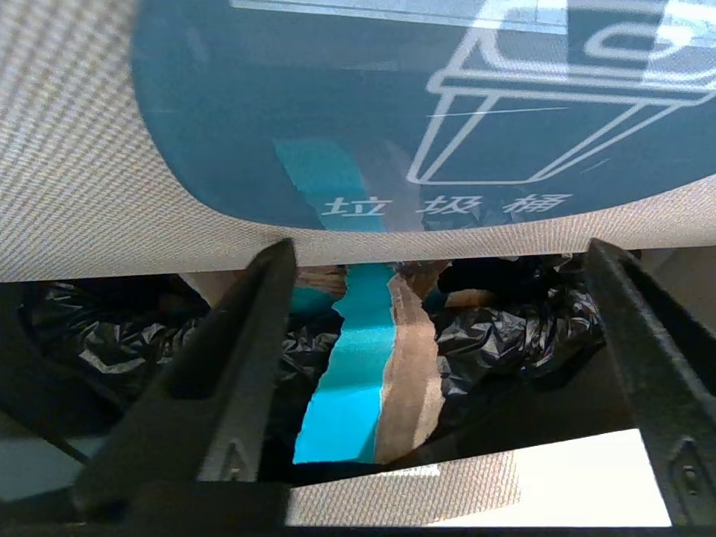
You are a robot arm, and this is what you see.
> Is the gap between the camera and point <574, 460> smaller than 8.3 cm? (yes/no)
No.
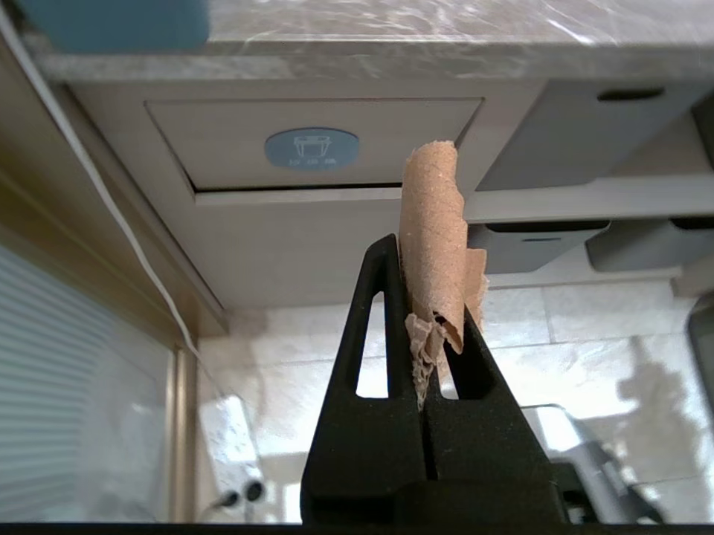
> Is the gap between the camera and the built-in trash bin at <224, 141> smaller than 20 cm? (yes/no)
No.
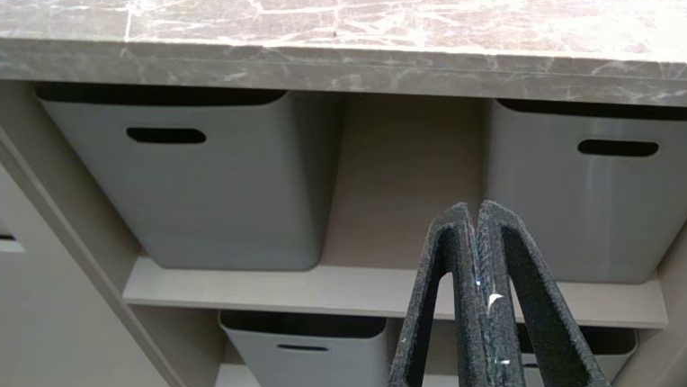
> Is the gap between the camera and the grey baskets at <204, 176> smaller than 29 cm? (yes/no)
No.
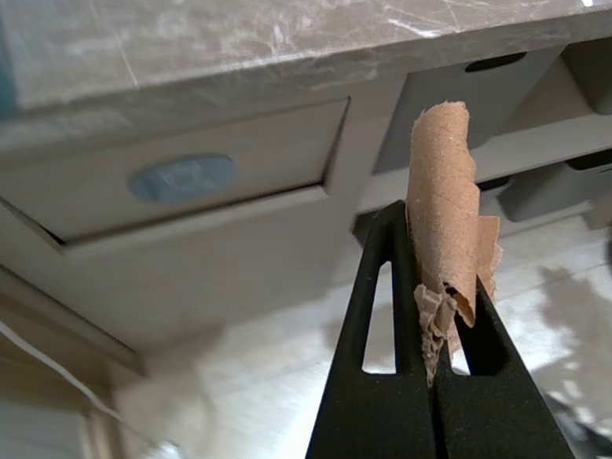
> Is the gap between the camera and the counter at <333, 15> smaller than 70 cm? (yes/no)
Yes.
